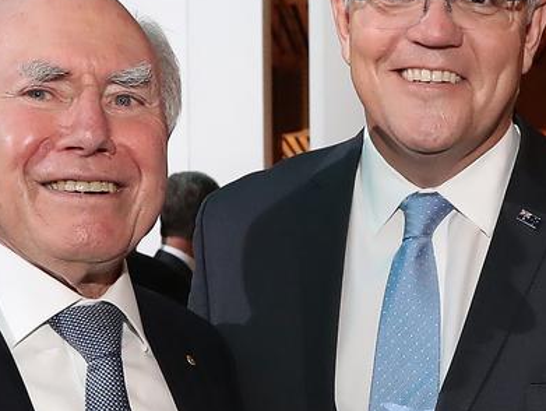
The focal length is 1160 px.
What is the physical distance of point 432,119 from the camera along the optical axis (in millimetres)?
1797

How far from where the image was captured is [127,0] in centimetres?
813

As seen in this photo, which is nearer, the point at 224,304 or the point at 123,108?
the point at 123,108

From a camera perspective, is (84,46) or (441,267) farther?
(441,267)

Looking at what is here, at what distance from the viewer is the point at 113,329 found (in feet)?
5.42

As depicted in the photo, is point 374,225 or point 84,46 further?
point 374,225

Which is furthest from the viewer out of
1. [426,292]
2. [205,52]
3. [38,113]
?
[205,52]

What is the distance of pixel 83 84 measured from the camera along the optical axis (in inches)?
61.9

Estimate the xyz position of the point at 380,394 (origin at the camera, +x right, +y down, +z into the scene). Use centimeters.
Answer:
(17, 29, 181)

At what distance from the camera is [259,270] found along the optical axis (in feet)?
6.73

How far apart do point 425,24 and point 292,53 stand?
1303 centimetres

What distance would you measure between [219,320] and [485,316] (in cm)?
50

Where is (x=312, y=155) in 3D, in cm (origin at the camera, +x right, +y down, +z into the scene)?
(7, -9, 221)

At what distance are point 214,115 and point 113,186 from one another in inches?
253

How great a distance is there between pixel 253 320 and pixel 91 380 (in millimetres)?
495

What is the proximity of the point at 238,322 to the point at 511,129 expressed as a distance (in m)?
0.58

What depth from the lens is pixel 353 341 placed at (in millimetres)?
1908

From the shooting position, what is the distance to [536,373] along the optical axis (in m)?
1.78

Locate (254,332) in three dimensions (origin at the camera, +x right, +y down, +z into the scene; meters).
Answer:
(-0.03, 0.22, 2.00)

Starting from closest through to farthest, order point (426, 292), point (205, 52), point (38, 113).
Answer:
1. point (38, 113)
2. point (426, 292)
3. point (205, 52)

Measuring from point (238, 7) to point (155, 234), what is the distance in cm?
168

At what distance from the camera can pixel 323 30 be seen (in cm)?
634

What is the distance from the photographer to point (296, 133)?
14.9m
